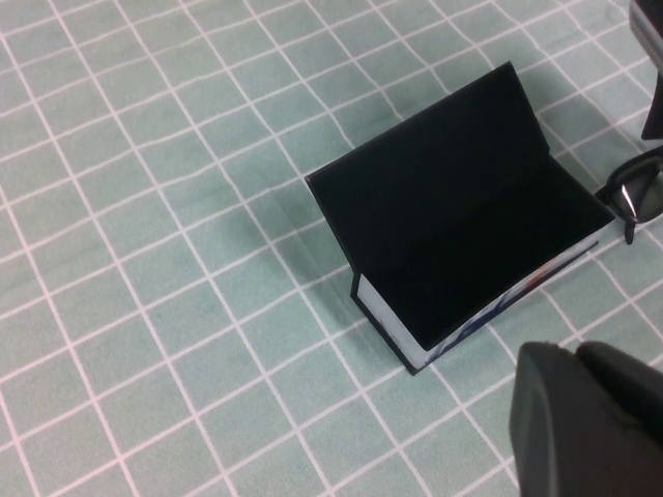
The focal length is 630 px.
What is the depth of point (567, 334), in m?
0.412
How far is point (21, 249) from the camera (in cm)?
42.2
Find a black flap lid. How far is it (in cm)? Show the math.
Pixel: (438, 166)
Endpoints: (406, 121), (462, 219)
Apparent size = sqrt((462 - 406)^2 + (219 - 121)^2) = 113 px
Physical size ≈ 7.3 cm
Distance = focal length * physical size / apparent size = 630 * 7.3 / 113 = 40.7 cm
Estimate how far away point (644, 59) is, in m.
0.528
